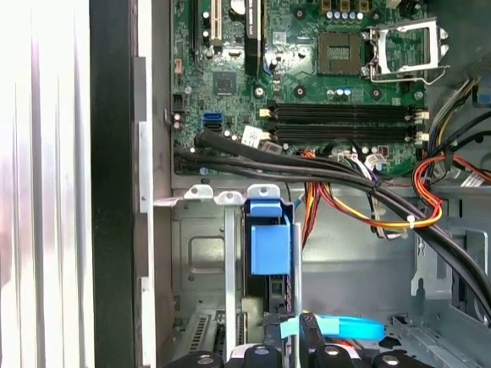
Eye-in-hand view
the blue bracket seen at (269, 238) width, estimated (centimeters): 2.2
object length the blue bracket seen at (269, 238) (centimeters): 4.0
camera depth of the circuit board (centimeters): 31.4
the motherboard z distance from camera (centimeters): 31.1
